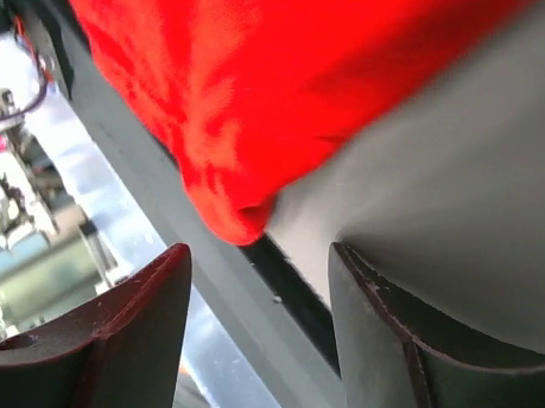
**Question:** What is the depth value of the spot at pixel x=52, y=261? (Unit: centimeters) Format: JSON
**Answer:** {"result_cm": 380.5}

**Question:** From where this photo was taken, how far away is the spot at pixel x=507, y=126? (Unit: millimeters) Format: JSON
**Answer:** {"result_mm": 78}

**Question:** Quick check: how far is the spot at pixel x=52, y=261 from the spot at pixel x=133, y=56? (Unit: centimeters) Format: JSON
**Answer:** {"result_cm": 406.6}

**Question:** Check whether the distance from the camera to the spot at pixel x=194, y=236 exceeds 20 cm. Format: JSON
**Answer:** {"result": true}

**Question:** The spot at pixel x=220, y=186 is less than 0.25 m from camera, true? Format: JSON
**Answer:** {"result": true}

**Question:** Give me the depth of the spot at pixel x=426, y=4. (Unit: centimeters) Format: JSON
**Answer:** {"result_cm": 7.7}

